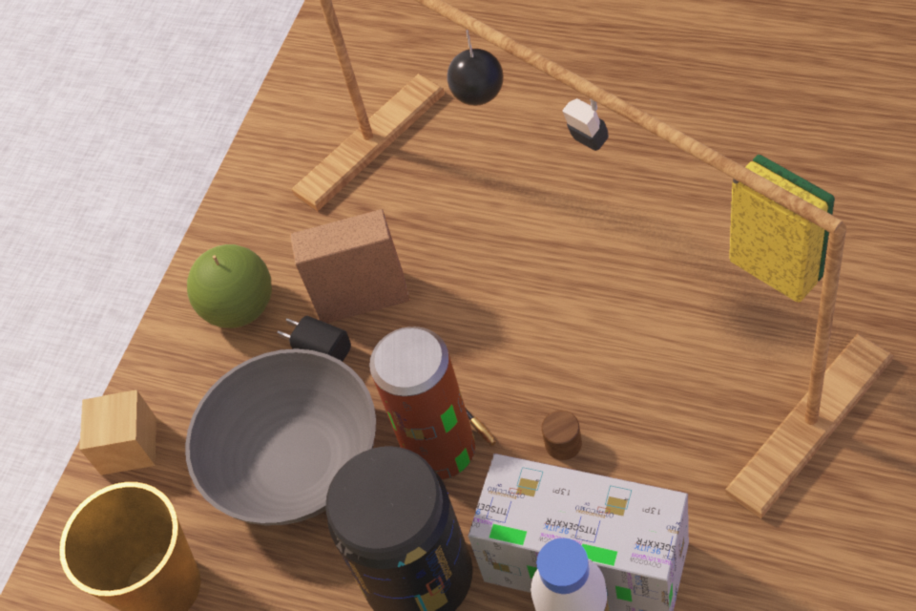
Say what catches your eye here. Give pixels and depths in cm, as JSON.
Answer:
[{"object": "box", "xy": [588, 514], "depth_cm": 86.3}, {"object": "cylinder", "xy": [561, 434], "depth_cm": 95.7}]

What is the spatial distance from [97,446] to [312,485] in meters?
0.161

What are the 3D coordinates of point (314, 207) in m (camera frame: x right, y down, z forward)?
(-0.121, -0.083, 1.135)

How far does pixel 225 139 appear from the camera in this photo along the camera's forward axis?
2.174m

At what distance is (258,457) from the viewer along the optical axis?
1011 mm

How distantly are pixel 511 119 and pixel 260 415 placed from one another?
0.343 metres

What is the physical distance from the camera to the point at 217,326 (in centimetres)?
108.8

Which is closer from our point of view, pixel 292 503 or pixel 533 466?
pixel 533 466

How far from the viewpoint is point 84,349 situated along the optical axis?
6.516 feet

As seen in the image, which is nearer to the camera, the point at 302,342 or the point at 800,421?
the point at 800,421

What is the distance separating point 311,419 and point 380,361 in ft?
0.511

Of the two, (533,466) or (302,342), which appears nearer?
(533,466)

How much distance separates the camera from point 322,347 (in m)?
1.028

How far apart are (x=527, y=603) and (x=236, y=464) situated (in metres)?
0.245

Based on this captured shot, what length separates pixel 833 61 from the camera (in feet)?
3.749

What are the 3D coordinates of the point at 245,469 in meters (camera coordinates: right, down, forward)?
(-0.159, 0.123, 1.006)

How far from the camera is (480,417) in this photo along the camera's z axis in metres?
1.005

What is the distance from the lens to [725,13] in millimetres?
1192
